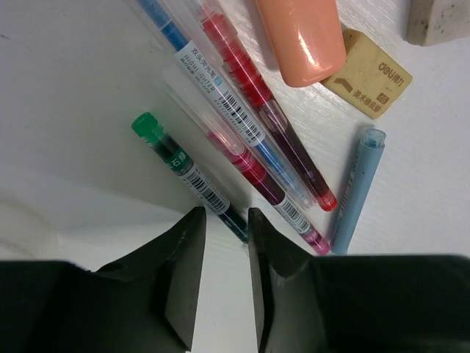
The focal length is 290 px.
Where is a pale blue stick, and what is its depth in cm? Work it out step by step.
Position in the image: (355, 191)
Edge pixels: (346, 188), (367, 194)
Apparent size = sqrt((367 - 346)^2 + (194 - 188)^2) = 22 px
Real size ≈ 1.1 cm
Depth = focal length * real size / apparent size = 290 * 1.1 / 22 = 14.5 cm
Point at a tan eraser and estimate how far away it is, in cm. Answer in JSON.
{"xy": [366, 73], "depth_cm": 10.8}
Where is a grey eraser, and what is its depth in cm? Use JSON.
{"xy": [441, 18], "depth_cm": 10.1}
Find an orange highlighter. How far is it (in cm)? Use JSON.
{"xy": [302, 36], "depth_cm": 9.3}
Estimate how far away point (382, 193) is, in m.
0.162
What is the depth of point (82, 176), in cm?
12.3
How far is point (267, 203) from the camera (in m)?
0.151
